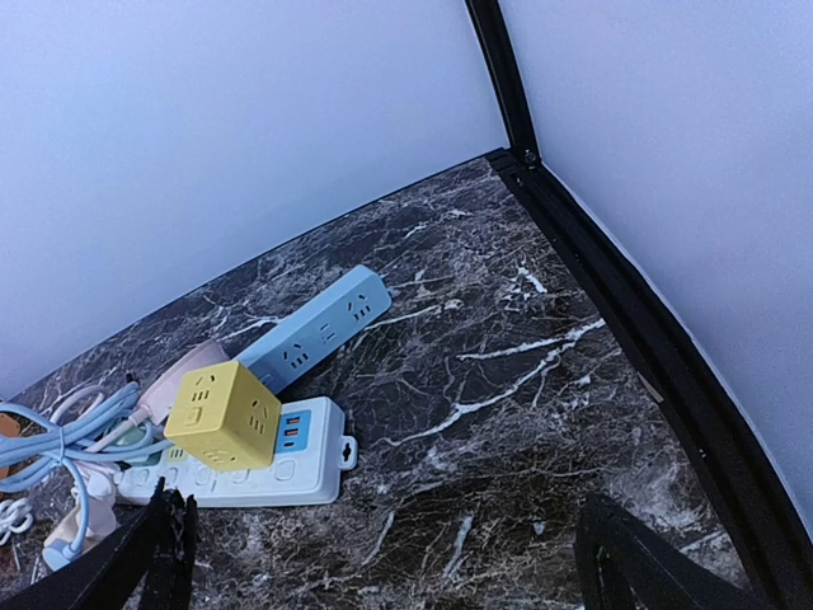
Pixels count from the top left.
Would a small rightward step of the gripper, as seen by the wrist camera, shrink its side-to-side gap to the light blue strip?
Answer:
no
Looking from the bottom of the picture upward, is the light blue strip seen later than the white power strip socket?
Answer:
yes
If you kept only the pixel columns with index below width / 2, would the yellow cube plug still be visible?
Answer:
yes
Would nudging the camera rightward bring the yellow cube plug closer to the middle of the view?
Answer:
no
